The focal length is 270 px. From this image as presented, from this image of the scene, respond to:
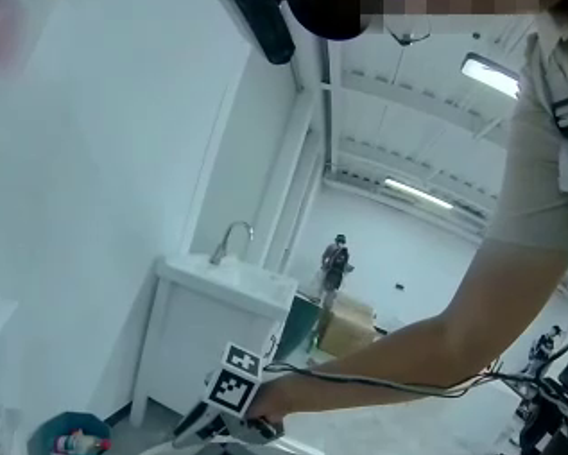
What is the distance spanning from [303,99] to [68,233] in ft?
9.353

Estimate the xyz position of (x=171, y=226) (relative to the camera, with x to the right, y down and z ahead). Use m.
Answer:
(-0.451, -0.019, 1.051)

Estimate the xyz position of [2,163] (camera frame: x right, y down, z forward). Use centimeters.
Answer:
(-50.2, -16.4, 35.5)

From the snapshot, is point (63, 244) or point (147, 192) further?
point (147, 192)

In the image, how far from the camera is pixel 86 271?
0.630 m

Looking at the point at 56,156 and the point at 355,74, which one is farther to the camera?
the point at 355,74

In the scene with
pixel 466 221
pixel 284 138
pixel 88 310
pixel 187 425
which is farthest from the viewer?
pixel 466 221

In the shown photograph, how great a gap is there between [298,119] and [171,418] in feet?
9.366

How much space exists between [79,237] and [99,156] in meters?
0.219

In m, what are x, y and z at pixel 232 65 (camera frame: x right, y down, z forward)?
(-0.202, -0.750, 1.212)

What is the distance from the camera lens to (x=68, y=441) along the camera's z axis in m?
0.470

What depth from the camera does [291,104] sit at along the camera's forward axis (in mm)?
2804

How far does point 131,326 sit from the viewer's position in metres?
0.891

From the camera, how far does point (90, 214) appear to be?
61.5cm

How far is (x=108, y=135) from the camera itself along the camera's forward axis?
624 mm

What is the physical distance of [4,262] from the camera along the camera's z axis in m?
0.377

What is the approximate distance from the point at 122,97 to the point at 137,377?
1103 millimetres

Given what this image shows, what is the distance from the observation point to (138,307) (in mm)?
923

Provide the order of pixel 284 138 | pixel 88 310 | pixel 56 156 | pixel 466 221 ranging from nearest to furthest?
pixel 56 156 < pixel 88 310 < pixel 284 138 < pixel 466 221

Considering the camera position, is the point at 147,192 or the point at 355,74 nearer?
the point at 147,192

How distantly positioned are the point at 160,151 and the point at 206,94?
363 millimetres

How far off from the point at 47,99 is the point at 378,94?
332.4 centimetres

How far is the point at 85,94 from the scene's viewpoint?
0.520m
